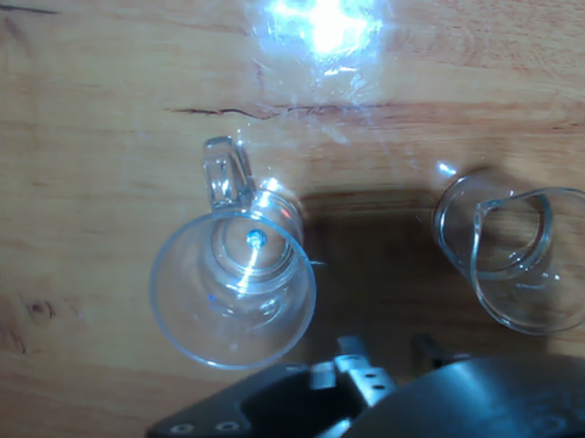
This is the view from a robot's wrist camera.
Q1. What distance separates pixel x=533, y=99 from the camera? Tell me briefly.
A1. The camera is 39.7 centimeters from pixel x=533, y=99.

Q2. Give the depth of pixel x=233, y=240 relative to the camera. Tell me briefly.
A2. Its depth is about 41.9 centimeters.

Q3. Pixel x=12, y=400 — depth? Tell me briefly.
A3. 46.8 centimeters, roughly.

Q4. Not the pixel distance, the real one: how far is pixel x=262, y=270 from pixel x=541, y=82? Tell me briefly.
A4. It comes to 24.4 centimeters.

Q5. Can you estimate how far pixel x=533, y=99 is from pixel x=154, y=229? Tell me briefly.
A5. Somewhere around 29.8 centimeters.

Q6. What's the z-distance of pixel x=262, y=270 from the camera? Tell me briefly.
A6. It's about 42.3 centimeters away.

